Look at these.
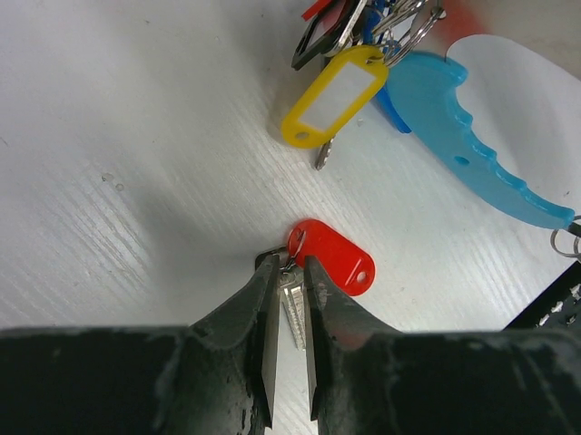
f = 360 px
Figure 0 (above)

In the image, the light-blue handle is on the right.
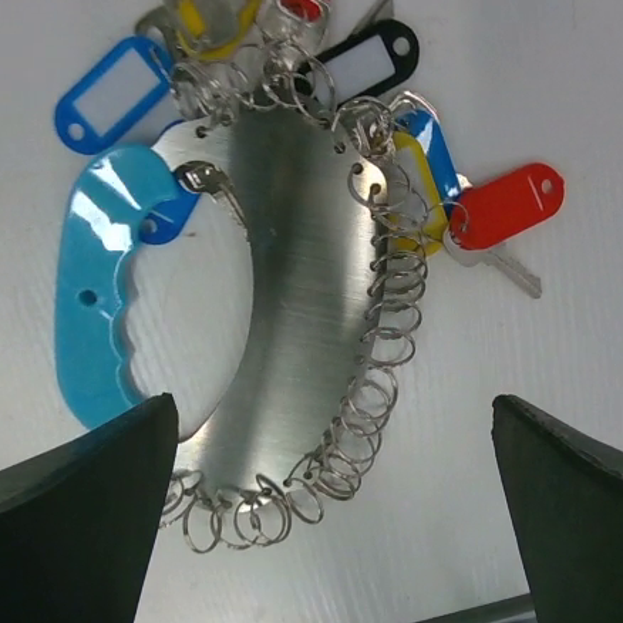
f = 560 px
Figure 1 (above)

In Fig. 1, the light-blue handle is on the left.
